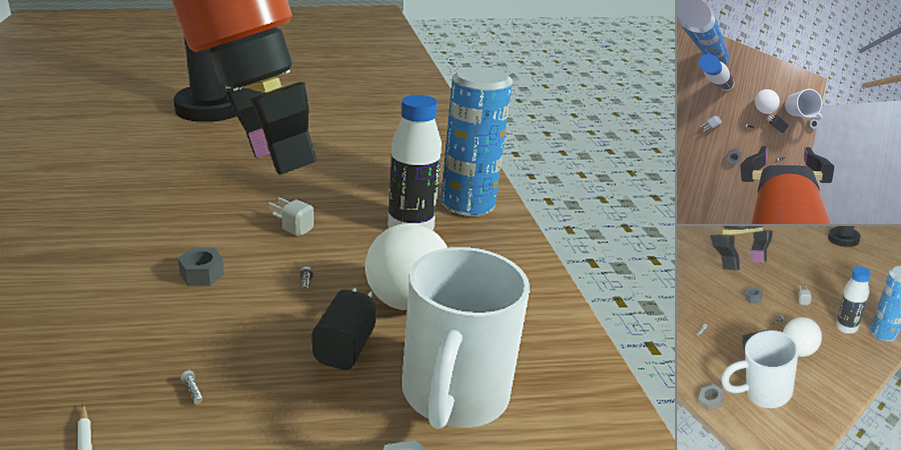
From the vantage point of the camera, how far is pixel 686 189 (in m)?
0.246

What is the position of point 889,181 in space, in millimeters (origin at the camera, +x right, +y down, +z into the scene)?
(403, 282, 460)

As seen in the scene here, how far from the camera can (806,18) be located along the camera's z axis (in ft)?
4.630

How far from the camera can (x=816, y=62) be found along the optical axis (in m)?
1.474

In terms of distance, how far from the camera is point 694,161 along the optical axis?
0.825 ft

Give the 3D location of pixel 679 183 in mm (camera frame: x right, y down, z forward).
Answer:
(-269, 176, 241)

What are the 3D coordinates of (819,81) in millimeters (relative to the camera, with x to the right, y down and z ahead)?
(108, -112, 387)

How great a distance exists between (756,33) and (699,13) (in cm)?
129.7

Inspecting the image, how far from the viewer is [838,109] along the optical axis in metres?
0.784

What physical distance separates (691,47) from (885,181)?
81.4 cm

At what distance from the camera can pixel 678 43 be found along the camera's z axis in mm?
236

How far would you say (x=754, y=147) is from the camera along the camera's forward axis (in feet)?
1.003

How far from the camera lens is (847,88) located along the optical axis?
1689 mm

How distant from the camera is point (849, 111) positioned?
0.699 m
